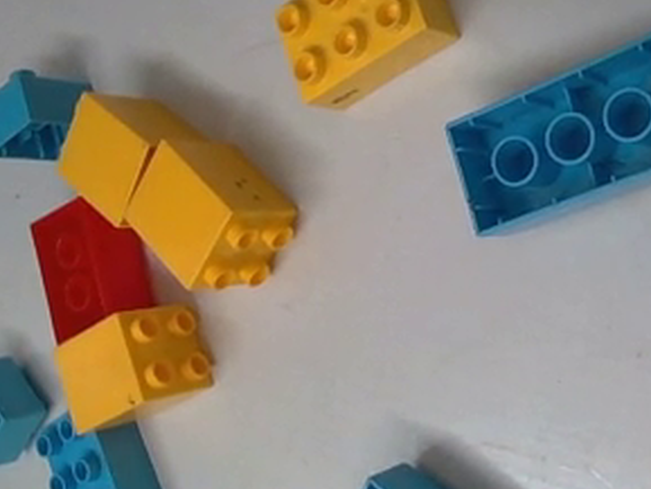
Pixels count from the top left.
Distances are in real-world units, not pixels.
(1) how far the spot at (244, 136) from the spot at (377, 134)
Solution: 56 mm
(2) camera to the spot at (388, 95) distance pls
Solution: 273 mm
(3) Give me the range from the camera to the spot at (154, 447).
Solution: 344 mm
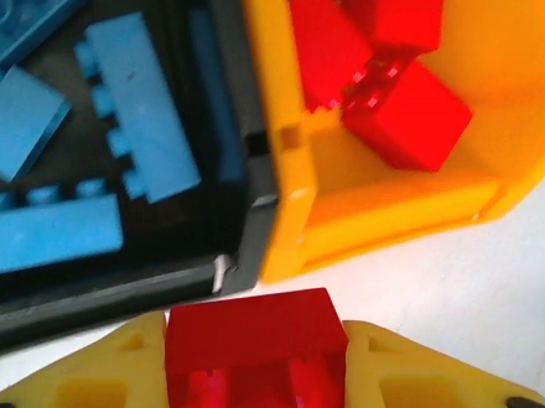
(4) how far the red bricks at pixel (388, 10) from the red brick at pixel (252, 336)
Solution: 157 mm
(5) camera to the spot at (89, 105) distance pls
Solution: 187 mm
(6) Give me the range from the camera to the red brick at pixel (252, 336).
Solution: 81 mm
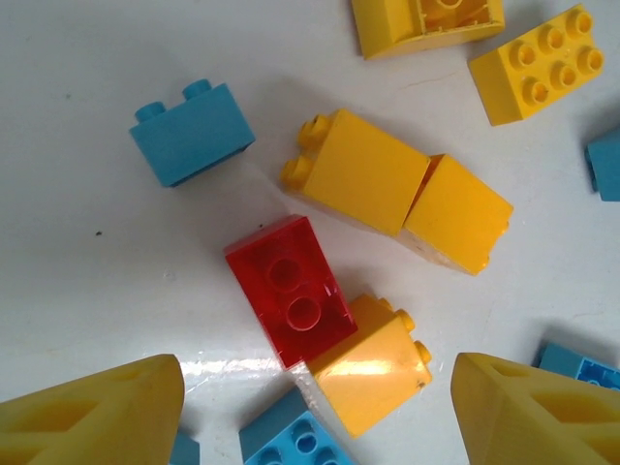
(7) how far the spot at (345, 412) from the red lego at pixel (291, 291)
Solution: 48 mm
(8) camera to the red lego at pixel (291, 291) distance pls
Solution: 135 mm
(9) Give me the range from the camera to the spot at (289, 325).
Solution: 137 mm
